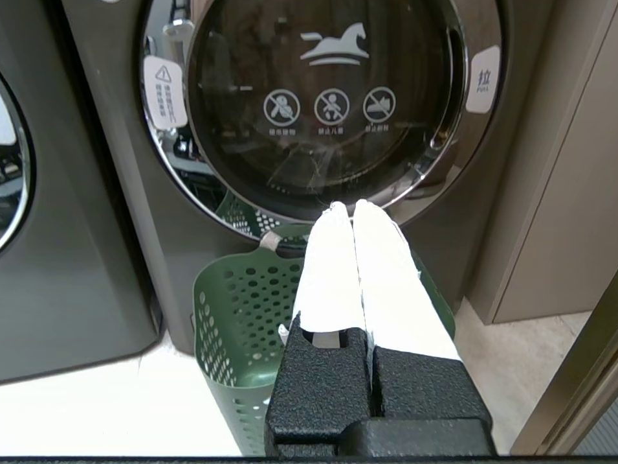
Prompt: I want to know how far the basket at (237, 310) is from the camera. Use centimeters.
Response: 78.7 cm.

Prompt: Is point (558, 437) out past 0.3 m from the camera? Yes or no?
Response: Yes.

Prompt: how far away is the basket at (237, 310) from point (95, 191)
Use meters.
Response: 0.317 m.

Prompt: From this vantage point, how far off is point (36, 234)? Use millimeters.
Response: 690 mm.

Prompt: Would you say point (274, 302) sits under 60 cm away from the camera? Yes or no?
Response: No.

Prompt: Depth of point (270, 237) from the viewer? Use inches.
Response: 28.3 in.

